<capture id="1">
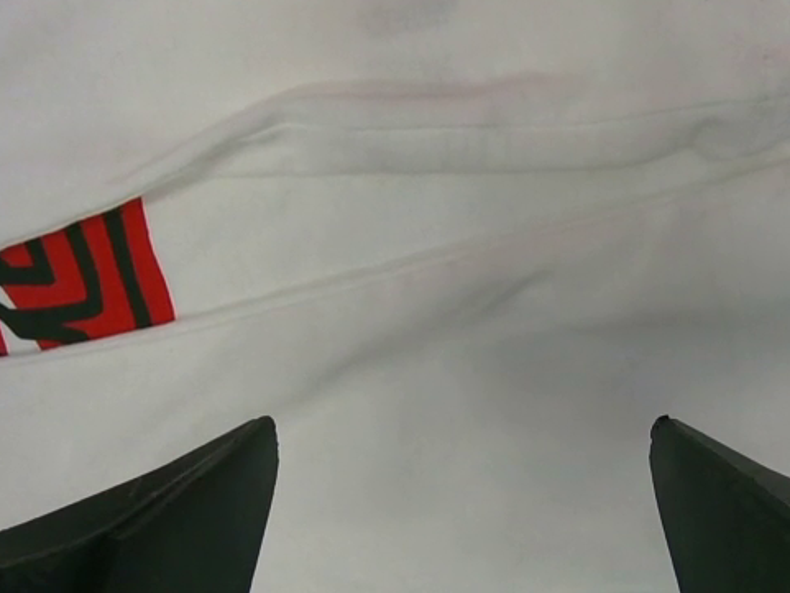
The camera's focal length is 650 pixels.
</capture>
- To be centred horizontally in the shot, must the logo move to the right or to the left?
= right
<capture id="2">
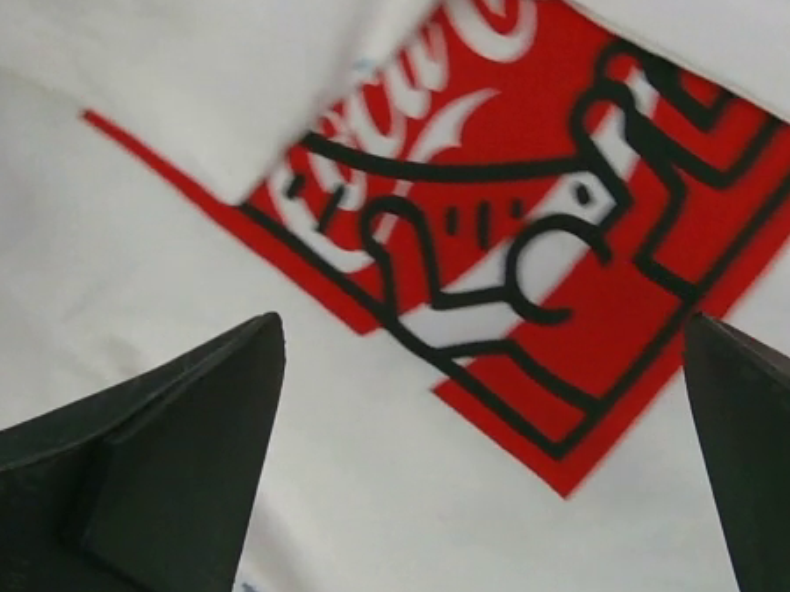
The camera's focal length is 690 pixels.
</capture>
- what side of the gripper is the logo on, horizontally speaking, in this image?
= right
